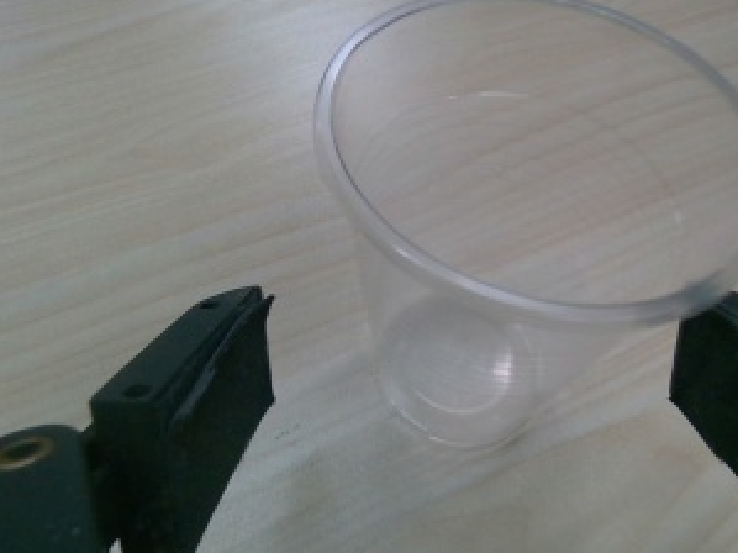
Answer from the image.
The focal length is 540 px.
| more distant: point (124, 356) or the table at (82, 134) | the table at (82, 134) |
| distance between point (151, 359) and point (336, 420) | 8.2 centimeters |
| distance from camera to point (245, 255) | 17.9 centimeters |
